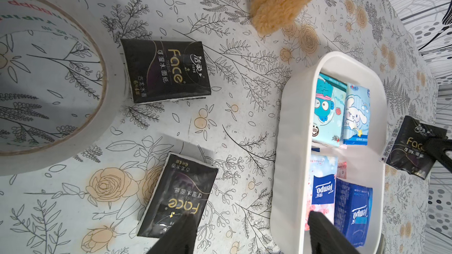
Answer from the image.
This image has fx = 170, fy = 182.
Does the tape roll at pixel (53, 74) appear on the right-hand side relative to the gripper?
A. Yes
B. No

B

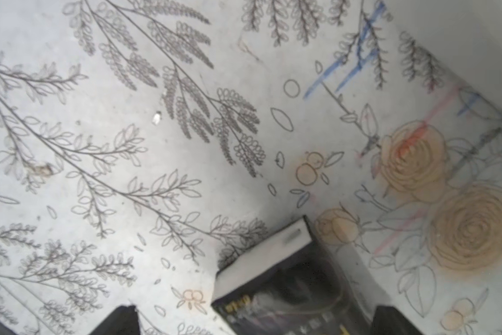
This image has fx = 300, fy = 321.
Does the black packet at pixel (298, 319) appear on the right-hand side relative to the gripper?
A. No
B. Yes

B

